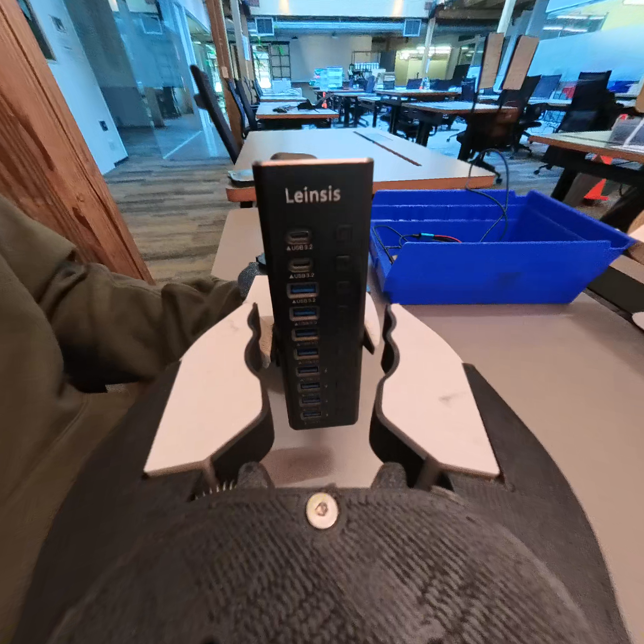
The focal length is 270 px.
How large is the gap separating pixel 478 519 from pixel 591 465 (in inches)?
11.11

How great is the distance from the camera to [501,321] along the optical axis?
14.54 inches

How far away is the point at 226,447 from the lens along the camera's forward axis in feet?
0.212

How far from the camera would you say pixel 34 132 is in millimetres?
525

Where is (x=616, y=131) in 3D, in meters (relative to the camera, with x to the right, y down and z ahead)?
(1.654, -1.069, 1.515)

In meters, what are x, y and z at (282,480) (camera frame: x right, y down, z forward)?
(-0.032, 0.130, 0.221)

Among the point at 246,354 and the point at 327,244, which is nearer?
the point at 246,354

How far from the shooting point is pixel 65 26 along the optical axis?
3401 mm

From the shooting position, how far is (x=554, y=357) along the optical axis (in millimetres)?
319

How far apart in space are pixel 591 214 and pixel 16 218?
3.762 metres

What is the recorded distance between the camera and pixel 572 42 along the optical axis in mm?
4422

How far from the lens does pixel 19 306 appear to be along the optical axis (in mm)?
238

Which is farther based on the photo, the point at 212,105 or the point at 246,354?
the point at 212,105

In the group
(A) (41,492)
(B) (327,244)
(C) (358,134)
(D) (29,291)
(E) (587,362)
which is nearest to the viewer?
(B) (327,244)

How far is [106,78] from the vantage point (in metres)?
3.968

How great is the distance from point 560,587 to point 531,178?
4.749 metres

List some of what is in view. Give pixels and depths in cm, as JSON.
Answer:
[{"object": "hub", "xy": [315, 296], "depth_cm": 14.0}, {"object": "blue bin", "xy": [488, 258], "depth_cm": 33.3}]

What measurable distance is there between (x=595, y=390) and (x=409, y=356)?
0.329 m
